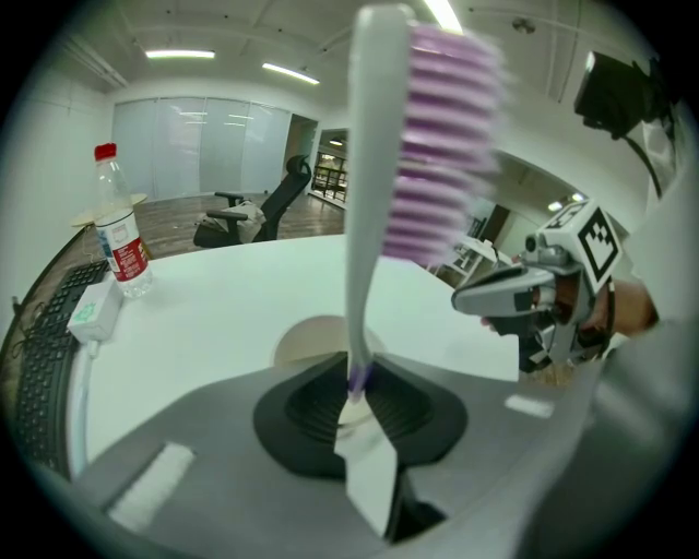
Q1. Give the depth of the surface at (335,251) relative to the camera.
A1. 42.4 cm or so.

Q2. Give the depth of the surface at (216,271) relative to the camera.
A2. 24.9 cm or so.

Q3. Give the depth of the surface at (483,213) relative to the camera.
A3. 460.9 cm or so.

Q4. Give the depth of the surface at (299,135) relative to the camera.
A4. 375.4 cm or so.

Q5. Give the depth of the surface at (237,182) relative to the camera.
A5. 339.1 cm or so.

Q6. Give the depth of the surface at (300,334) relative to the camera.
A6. 13.2 cm or so.

